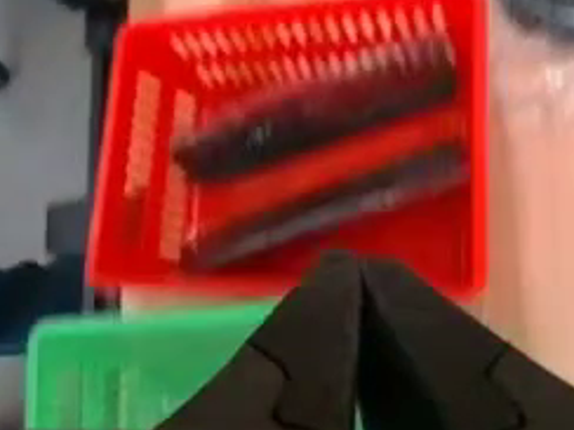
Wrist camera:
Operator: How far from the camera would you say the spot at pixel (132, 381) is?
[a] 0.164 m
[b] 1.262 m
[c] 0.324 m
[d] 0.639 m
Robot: [c] 0.324 m
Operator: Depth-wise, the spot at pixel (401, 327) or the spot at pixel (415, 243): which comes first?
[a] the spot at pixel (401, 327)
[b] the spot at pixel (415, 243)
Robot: [a] the spot at pixel (401, 327)
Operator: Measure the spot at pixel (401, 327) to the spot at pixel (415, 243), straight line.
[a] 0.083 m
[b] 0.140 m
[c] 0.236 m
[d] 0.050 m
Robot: [c] 0.236 m
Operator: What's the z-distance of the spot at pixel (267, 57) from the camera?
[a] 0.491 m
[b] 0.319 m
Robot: [b] 0.319 m
